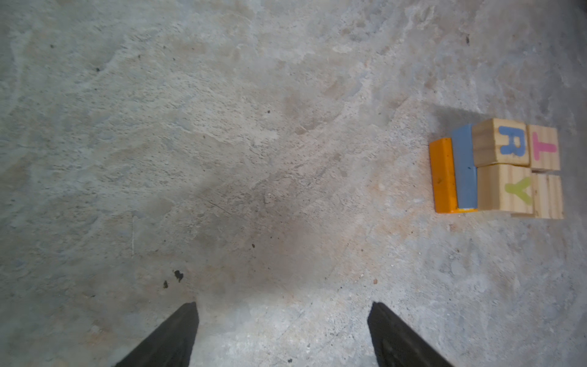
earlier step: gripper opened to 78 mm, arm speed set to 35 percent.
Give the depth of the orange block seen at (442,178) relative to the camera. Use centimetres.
about 17.0 cm
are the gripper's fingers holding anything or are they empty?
they're empty, with just bare floor showing between the two dark fingers.
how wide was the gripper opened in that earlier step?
it was opened to 78 mm.
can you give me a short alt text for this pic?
wooden letter blocks and two coloured pieces grouped together on a mottled grey surface, seen from above.
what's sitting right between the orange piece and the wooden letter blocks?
a blue piece is sandwiched between them.
